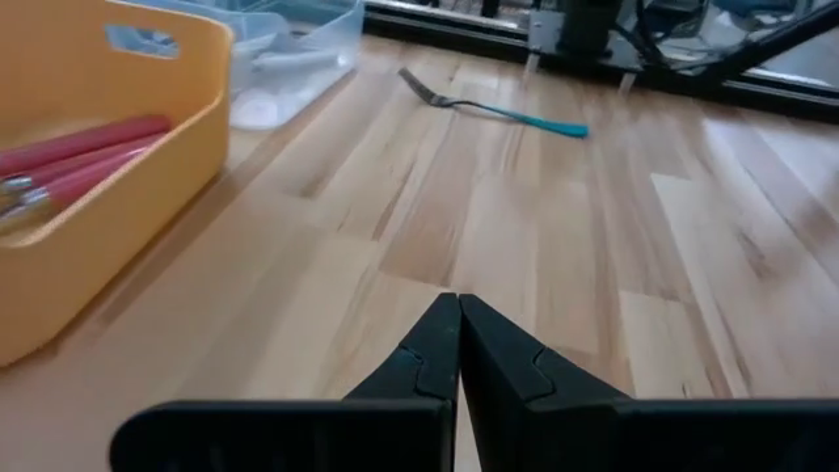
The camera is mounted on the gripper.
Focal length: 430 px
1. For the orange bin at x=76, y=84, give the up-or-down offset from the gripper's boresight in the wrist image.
Up: 5.7 cm.
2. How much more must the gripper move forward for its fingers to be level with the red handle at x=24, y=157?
11.5 cm.
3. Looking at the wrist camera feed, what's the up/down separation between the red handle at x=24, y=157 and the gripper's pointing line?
Up: 2.2 cm.
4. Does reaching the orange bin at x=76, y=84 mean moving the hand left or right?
Left.
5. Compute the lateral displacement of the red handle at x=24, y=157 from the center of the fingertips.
Left: 21.0 cm.
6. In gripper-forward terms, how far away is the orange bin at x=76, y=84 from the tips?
18.6 cm.
